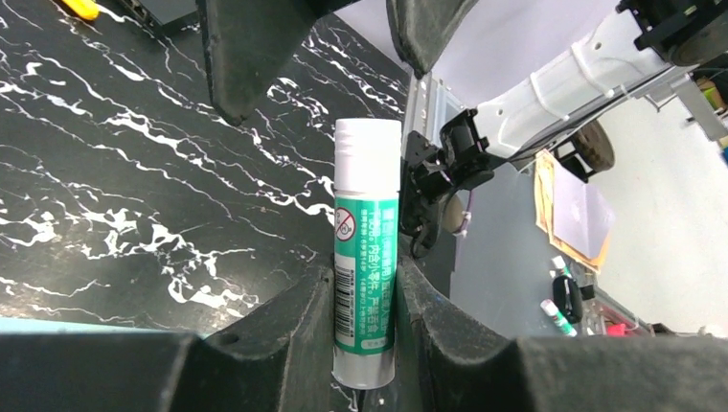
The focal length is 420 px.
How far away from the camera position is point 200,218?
399mm

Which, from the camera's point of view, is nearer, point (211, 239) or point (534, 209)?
point (211, 239)

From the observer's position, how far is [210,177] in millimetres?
425

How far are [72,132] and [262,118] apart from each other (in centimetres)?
19.8

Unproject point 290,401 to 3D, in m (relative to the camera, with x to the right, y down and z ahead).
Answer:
(-0.012, 0.031, 0.066)

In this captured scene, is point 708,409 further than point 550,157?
No

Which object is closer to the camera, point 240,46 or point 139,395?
point 139,395

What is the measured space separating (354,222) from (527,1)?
707 mm

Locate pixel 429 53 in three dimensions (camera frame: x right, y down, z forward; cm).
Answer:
(1.7, -3.9, 10.6)

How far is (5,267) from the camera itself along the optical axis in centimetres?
29.4

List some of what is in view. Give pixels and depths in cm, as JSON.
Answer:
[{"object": "green glue stick", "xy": [364, 255], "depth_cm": 12.1}]

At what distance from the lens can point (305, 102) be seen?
559mm

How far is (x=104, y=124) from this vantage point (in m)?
0.381

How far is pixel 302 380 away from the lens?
75 millimetres

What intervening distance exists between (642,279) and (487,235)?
203.6 centimetres

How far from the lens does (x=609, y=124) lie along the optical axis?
2.744 meters

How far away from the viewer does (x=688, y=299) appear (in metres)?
2.024

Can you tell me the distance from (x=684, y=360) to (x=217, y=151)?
45.4 centimetres
